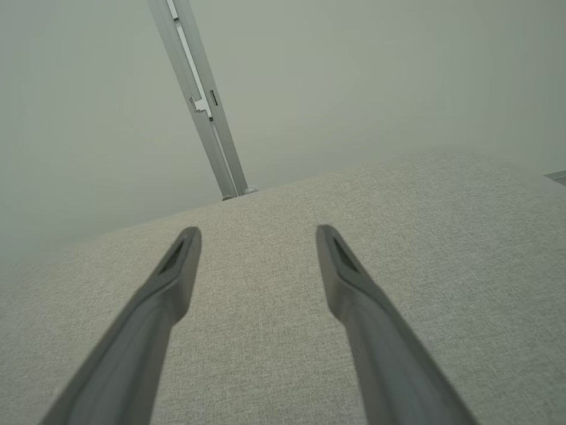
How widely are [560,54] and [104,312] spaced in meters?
1.019

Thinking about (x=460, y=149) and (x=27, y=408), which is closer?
(x=27, y=408)

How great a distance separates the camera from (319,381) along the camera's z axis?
0.672 ft

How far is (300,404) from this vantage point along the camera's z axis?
0.639ft

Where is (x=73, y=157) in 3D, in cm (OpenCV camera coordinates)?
(-53.8, -14.1, 68.1)

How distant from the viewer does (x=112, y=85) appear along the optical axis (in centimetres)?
61.3

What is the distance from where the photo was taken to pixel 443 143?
0.776 metres

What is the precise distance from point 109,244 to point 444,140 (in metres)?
0.792

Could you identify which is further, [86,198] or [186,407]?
[86,198]

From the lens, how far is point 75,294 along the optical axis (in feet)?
1.077

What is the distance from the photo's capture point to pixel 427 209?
1.125 ft

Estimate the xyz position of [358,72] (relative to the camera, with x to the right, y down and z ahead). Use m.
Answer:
(0.166, -0.313, 0.671)

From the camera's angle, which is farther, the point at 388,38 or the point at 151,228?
the point at 388,38

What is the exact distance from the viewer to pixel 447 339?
217 mm

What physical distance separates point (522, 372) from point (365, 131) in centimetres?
62.8

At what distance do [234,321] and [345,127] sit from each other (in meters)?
0.598

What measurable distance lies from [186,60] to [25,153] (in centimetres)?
48.7

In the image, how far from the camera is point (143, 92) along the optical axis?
2.064 ft

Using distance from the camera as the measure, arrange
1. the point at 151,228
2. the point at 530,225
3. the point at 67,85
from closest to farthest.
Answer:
the point at 530,225 < the point at 151,228 < the point at 67,85

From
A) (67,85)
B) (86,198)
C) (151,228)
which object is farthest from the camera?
(86,198)

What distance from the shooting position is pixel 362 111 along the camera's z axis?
71.7 centimetres

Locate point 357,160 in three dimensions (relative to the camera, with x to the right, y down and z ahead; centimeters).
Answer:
(18.9, -13.3, 78.0)
